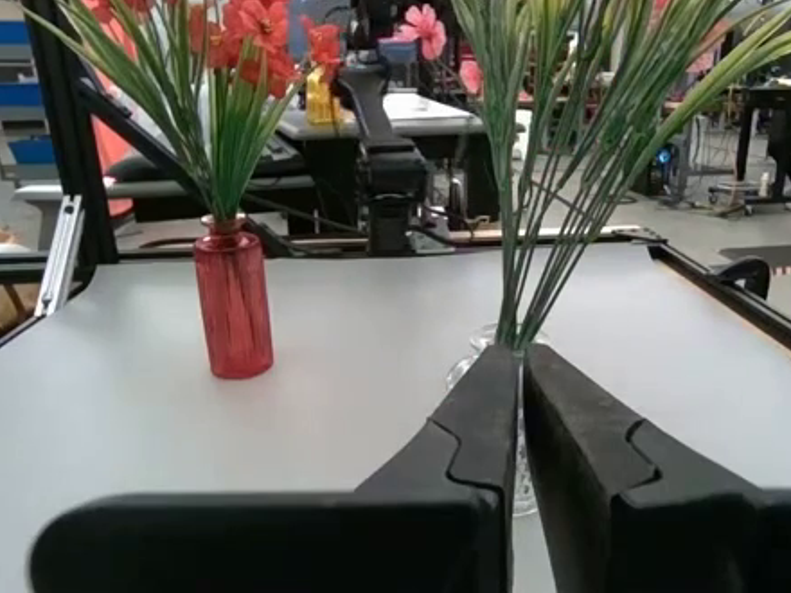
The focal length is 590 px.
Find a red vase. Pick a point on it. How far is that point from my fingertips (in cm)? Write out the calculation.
Where the fingertips would meet: at (515, 372), depth ~ 10.9 cm
Red vase: at (229, 250), depth ~ 47.2 cm
Forward = object depth - fingertip depth = 47.2 - 10.9 = 36.3 cm
Right of the fingertips ~ -19.6 cm
Down from the fingertips ~ -3.6 cm
Straight-line distance = sqrt(forward**2 + right**2 + down**2) = sqrt(36.3**2 + (-19.6)**2 + (-3.6)**2) = 41.4 cm
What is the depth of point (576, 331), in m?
0.57
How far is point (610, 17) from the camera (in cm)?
27.8
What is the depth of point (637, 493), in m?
0.06
